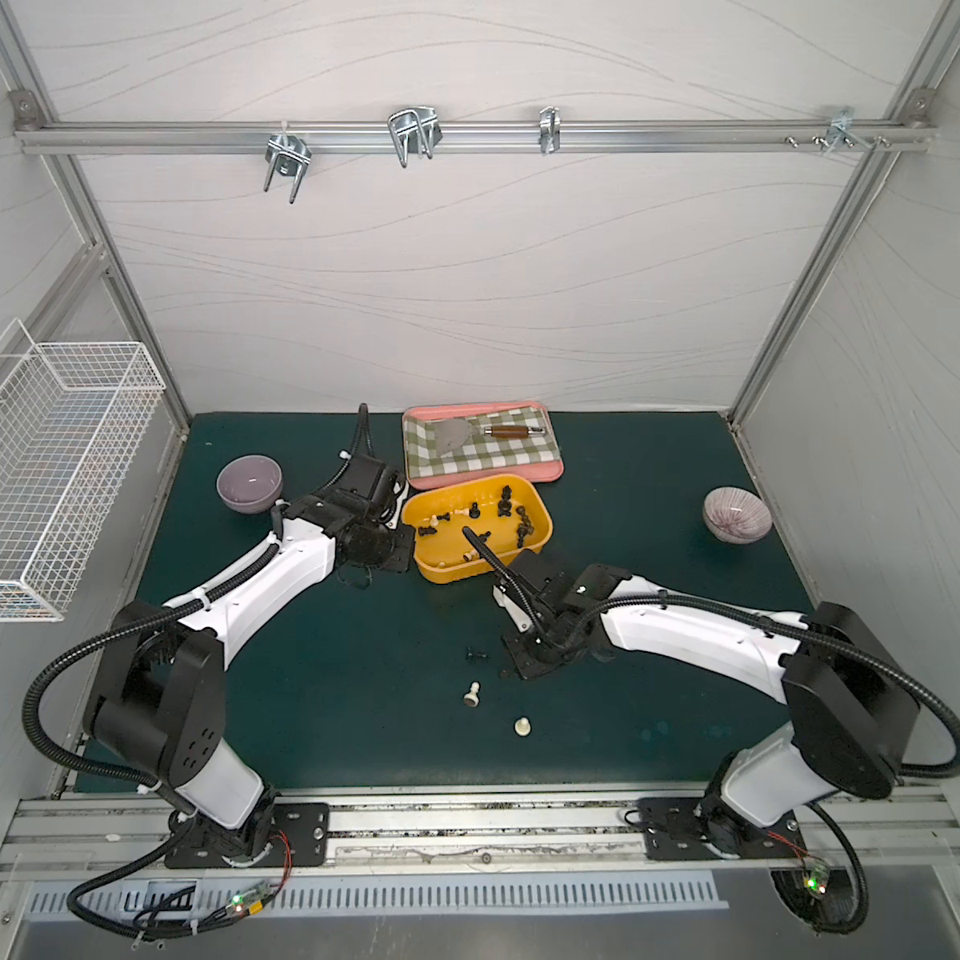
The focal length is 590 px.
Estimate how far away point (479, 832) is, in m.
0.764
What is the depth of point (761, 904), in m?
0.710
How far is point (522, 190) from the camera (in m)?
0.902
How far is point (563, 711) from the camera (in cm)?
85.8
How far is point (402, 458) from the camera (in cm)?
114.6
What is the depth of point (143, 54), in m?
0.773
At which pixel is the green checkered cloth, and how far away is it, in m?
(477, 453), 1.169 m
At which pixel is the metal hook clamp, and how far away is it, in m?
(550, 138), 0.792 m
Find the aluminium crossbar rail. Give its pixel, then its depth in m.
(33, 137), 0.781 m
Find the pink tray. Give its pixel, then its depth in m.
(442, 446), 1.176 m
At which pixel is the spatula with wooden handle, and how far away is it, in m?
(450, 434), 1.192 m
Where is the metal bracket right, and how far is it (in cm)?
(842, 130), 77.8 cm
